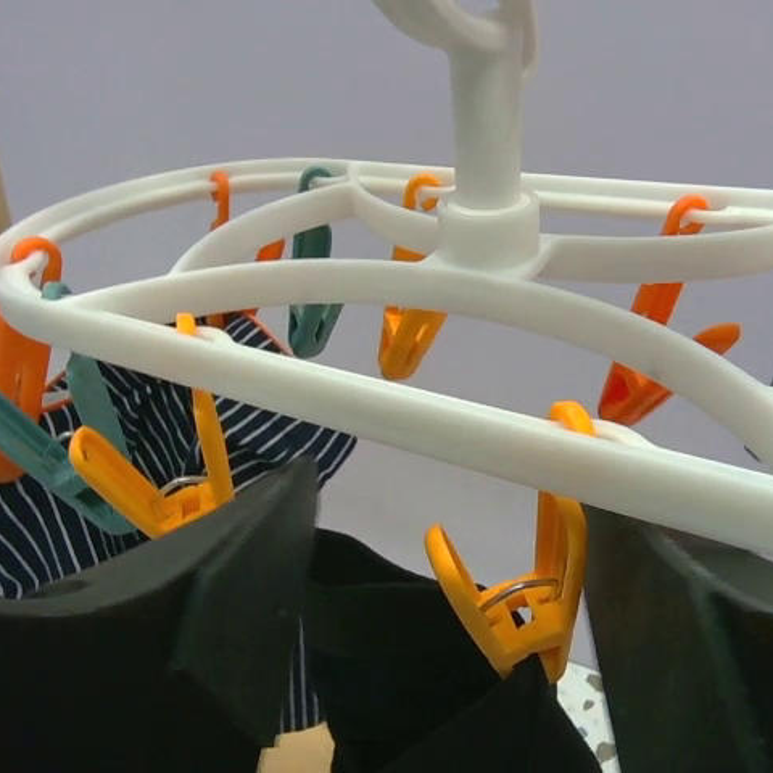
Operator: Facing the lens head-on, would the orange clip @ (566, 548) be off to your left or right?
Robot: left
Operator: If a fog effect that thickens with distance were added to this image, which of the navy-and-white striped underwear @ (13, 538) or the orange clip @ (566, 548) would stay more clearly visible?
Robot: the orange clip
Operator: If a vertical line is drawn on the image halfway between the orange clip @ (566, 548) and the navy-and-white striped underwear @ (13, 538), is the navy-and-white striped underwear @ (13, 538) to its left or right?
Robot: left
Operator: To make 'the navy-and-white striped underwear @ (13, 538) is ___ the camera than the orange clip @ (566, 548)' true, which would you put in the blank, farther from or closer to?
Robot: farther from
